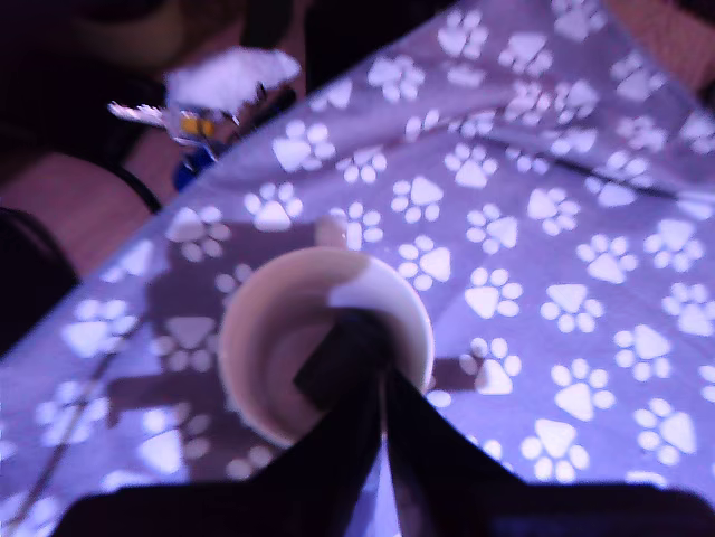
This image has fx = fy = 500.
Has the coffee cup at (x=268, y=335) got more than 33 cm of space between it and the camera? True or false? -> false
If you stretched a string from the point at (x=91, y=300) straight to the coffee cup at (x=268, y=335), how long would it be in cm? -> 9.8
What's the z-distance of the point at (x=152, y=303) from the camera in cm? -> 26.7
